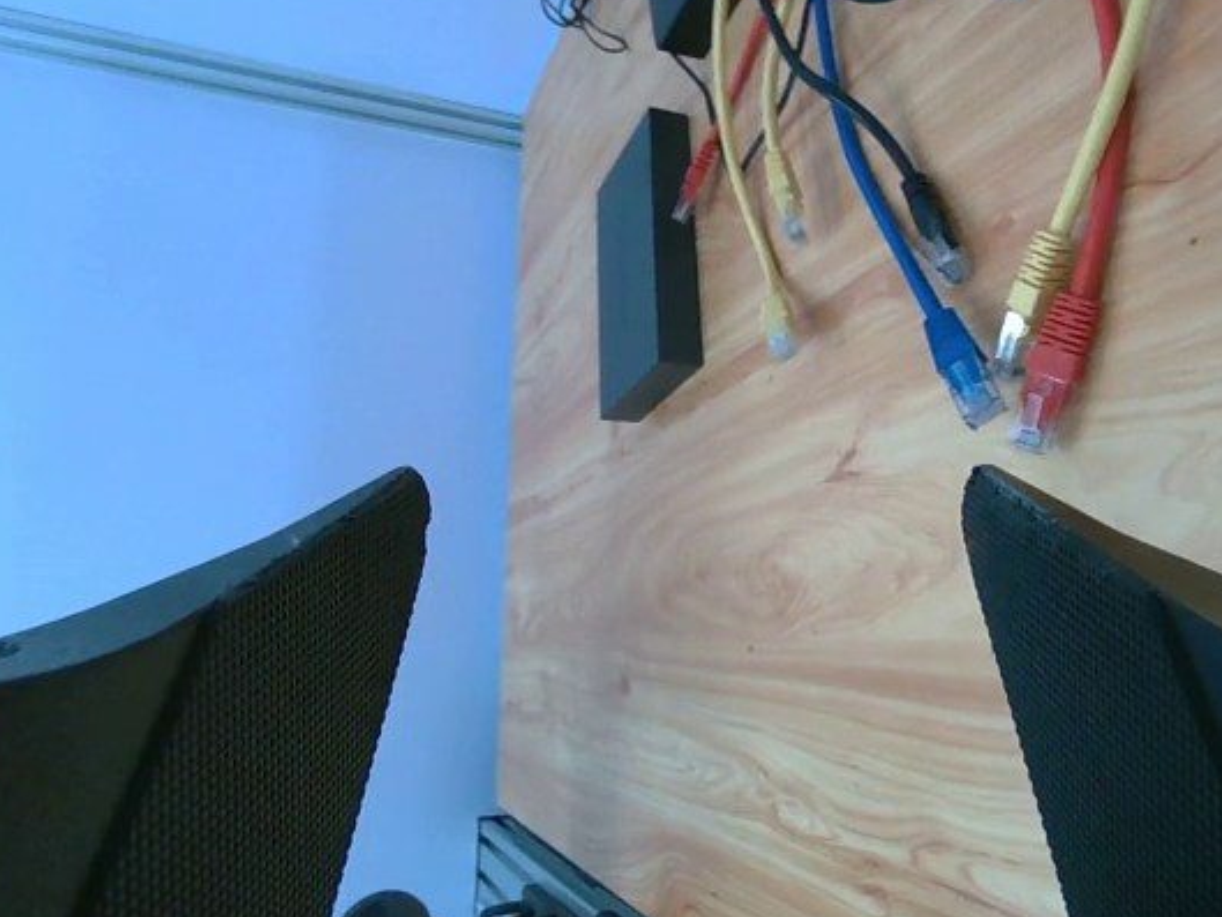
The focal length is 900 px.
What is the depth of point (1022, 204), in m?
0.257
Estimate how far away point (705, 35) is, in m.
0.477
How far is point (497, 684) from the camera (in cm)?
87.7
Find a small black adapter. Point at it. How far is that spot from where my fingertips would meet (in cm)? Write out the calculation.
Where the fingertips would meet: at (697, 490), depth: about 14.9 cm
Small black adapter: at (645, 245), depth: about 47.8 cm
Ahead = object depth - fingertip depth = 47.8 - 14.9 = 32.9 cm
Right of the fingertips: about -3.0 cm
Down from the fingertips: about -8.5 cm
Distance = sqrt(ahead^2 + right^2 + down^2) = sqrt(32.9^2 + (-3.0)^2 + (-8.5)^2) = 34.1 cm
